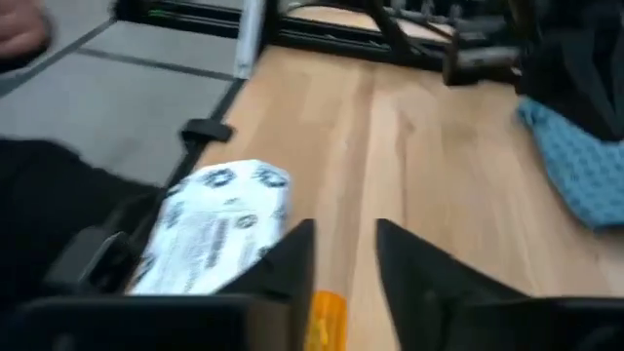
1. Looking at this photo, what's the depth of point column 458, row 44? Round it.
25 cm.
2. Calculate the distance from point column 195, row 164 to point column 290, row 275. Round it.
31 cm.
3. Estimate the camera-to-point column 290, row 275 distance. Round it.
7 cm.
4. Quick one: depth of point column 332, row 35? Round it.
52 cm.
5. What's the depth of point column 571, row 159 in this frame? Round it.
35 cm.
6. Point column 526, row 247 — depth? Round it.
30 cm.
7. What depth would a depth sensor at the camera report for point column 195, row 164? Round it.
35 cm.
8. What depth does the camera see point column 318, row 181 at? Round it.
34 cm.
